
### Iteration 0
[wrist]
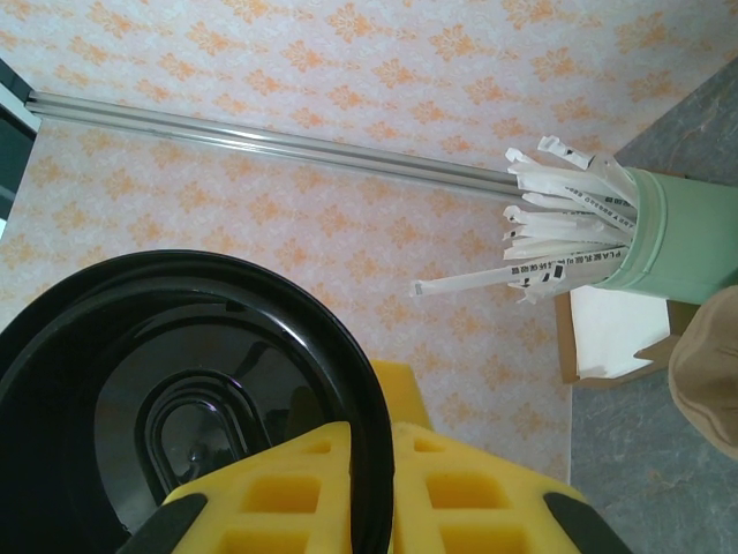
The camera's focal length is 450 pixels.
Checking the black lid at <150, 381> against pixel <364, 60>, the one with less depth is the black lid at <150, 381>.
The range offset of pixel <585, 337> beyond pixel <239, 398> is 0.50 metres.
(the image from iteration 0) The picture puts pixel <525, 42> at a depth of 0.51 metres.

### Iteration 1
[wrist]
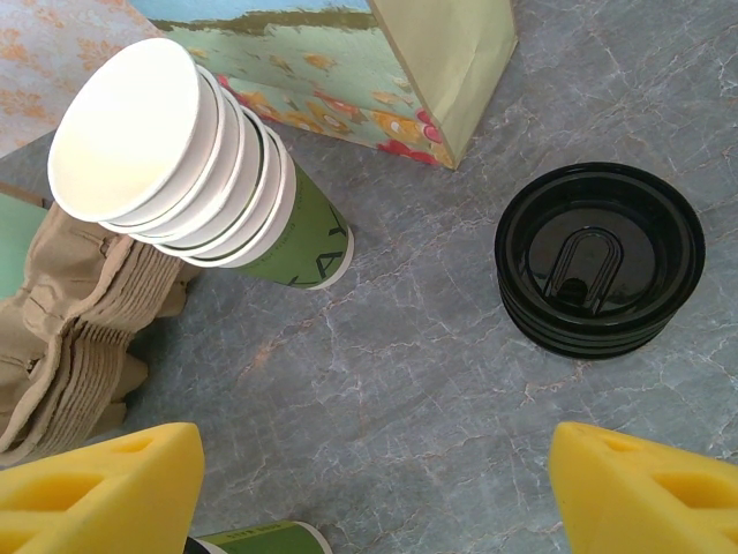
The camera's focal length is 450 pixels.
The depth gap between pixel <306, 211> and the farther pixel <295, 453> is 0.05 metres.
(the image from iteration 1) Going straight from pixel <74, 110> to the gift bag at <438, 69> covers 0.19 metres.
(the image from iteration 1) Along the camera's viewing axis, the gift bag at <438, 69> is 0.25 metres out.
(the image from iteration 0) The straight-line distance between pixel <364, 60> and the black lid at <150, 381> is 0.56 metres.
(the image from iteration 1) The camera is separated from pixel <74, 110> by 0.21 metres.
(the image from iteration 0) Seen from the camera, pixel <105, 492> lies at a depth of 0.10 metres.
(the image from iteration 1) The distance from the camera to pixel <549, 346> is 0.23 metres.
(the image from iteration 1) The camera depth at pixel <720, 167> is 0.25 metres.
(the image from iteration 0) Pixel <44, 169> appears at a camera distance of 0.75 metres.
